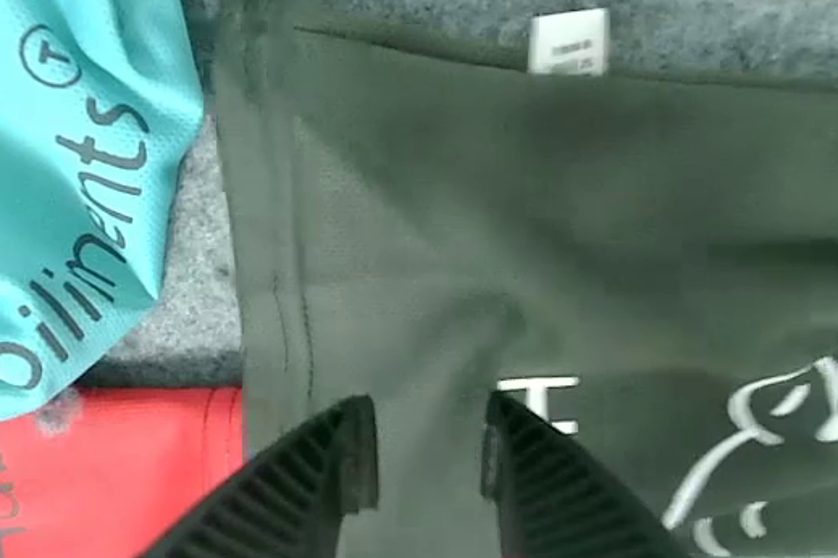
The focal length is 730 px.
To centre the turquoise T-shirt near (20, 166) in the frame, would a right or left pan of the camera help?
left

Splitting the photo down the middle, which half would be safe to throw away if the part of the turquoise T-shirt near (20, 166) is needed, left or right?
right

